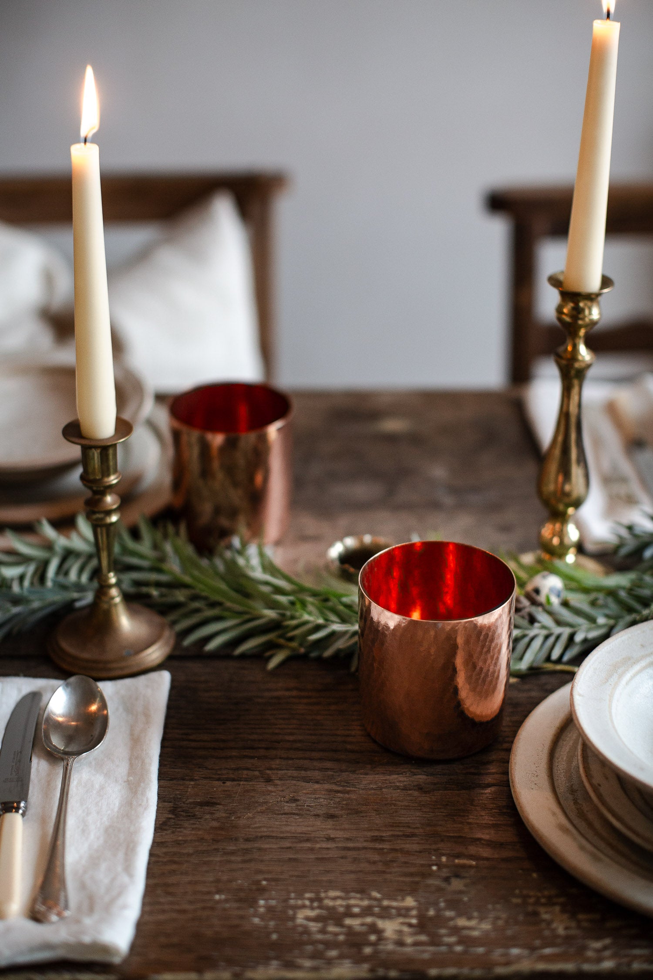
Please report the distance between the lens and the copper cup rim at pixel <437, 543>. 82.8 centimetres
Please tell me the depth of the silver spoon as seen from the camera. 75.8 centimetres
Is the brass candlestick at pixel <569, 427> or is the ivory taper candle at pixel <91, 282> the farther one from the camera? The brass candlestick
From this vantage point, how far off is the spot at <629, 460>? 111.5 centimetres
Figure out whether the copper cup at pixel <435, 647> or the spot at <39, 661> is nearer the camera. The copper cup at pixel <435, 647>
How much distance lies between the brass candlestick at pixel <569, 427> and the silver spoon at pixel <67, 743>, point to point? 38.6 centimetres
